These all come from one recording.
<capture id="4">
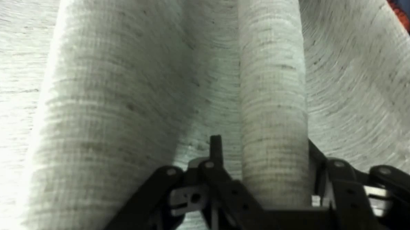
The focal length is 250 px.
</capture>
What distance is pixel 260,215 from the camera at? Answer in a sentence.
I'd estimate 82 mm.
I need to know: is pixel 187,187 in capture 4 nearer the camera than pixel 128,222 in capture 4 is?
No.
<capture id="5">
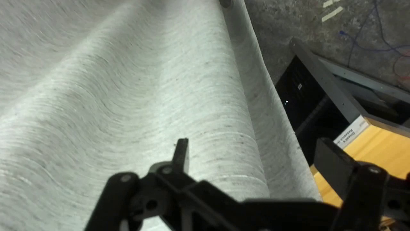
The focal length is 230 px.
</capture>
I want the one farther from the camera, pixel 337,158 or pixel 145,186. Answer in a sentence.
Pixel 337,158 is farther.
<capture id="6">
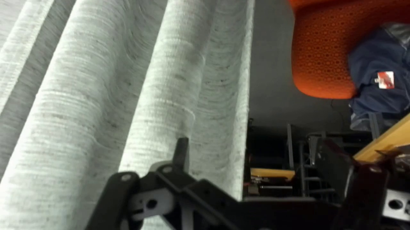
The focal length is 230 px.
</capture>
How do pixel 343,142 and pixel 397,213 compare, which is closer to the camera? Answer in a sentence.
Pixel 397,213 is closer to the camera.
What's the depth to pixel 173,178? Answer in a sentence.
That's 108 mm.
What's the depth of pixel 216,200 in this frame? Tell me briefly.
Approximately 87 mm.
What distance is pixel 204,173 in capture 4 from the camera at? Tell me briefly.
Approximately 116 mm.
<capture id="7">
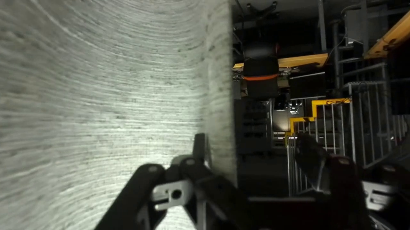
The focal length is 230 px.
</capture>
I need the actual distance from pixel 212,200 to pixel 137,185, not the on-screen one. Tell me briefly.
Just about 35 mm.
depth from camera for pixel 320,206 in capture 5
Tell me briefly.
About 93 mm.
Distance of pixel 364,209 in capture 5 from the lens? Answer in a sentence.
I'd estimate 82 mm.
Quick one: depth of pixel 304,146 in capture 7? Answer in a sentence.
Pixel 304,146 in capture 7 sits about 145 mm away.
